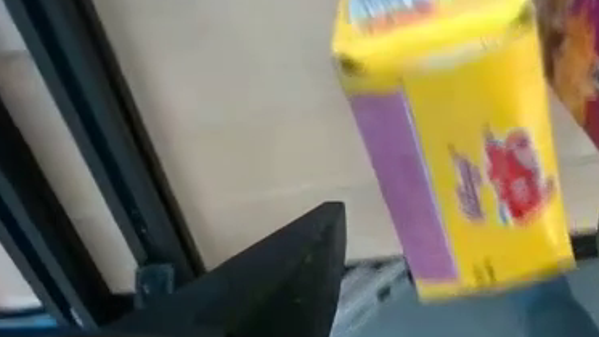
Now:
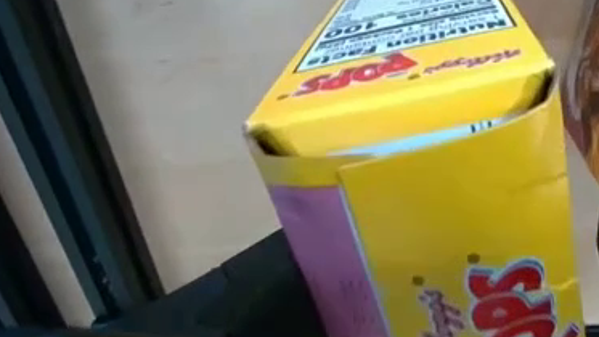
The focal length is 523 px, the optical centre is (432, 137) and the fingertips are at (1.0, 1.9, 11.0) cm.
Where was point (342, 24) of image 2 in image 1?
out of view
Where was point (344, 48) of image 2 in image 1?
[376, 1]
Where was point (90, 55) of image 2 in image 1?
[117, 31]
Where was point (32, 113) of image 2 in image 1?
[75, 81]
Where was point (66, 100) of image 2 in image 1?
[101, 70]
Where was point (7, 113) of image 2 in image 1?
[51, 82]
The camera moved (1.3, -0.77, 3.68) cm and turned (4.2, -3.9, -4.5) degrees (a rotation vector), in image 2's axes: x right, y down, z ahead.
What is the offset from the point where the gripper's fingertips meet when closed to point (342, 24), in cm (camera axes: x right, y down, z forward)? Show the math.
Same point in image 1: out of view, so can't triangulate
Estimated depth ≈ 11.0 cm
Right of the camera = (x − centre x) × depth / focal length = (342 − 432) × 11.0 / 523 = -1.9 cm
Down from the camera = (y − centre y) × depth / focal length = (24 − 137) × 11.0 / 523 = -2.4 cm
From the fingertips = (right, down, depth) − fingertips = (-1.9, -2.4, 11.0) − (1.0, 1.9, 11.0) = (-2.9, -4.3, 0.0) cm
Between the fingers? no
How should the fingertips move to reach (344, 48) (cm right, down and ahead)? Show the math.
Same point in image 1: (376, 1)
Lens distortion: small
Corrected for the turn = (376, 1) rotated by (-4.2, 3.9, 4.5) degrees = (422, 39)
Disparity in x = 422 − 344 = 78 px
Pixels from centre = 422 − 432 = -10 px
Depth = (focal length × move right − pixels from centre × move ahead) / disparity = (523 × 1.3 − (-10) × 3.68) / 78 = (679.9 − (-36.8)) / 78 = 716.7 / 78 = 9.2 cm
Right of the camera = (x − centre x) × depth / focal length = (344 − 432) × 9.2 / 523 = -1.5 cm
Down from the camera = (y − centre y) × depth / focal length = (48 − 137) × 9.2 / 523 = -1.6 cm
From the fingertips = (right, down, depth) − fingertips = (-1.5, -1.6, 9.2) − (1.0, 1.9, 11.0) = (-2.5, -3.5, -1.8) cm
Between the fingers? no
